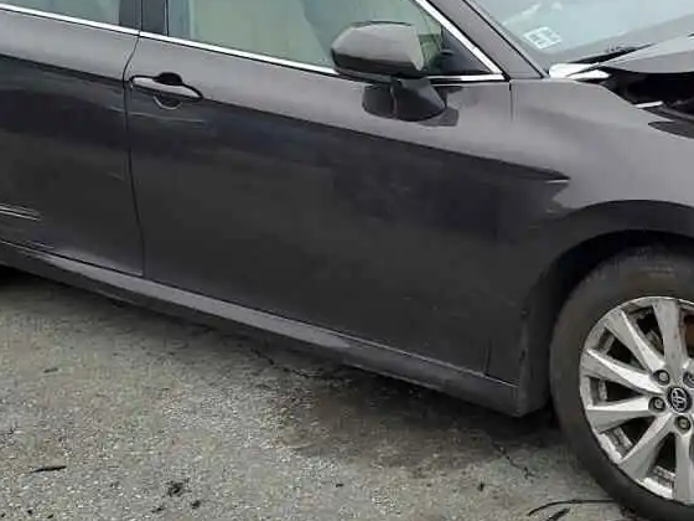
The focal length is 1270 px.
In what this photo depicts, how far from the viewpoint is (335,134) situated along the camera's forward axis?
352cm

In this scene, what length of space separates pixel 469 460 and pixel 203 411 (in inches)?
35.0

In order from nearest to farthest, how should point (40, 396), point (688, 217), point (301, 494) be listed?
1. point (688, 217)
2. point (301, 494)
3. point (40, 396)

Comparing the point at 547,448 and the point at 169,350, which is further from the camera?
the point at 169,350

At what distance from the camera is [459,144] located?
329 cm

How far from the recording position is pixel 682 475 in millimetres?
3073

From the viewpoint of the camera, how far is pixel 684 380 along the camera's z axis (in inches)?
118

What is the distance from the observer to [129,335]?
4630mm

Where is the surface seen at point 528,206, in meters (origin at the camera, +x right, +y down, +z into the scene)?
(0.46, -0.14, 3.17)

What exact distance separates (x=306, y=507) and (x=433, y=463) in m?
0.39

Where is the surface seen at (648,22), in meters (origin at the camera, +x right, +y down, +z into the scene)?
(0.90, -0.71, 3.71)

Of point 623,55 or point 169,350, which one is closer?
point 623,55

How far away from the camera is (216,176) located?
12.5ft

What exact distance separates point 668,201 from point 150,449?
173 centimetres

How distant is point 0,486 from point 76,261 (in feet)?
3.09

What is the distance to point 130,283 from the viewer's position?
4.23 metres

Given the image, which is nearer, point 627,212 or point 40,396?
point 627,212

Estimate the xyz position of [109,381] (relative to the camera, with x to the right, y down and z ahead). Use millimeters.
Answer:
(-758, 386, 4273)

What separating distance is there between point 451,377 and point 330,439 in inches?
19.6

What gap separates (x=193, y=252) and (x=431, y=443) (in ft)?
3.08

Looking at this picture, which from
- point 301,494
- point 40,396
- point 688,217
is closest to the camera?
point 688,217

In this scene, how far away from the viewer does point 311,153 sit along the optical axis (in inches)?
140

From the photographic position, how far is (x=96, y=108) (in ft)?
13.5
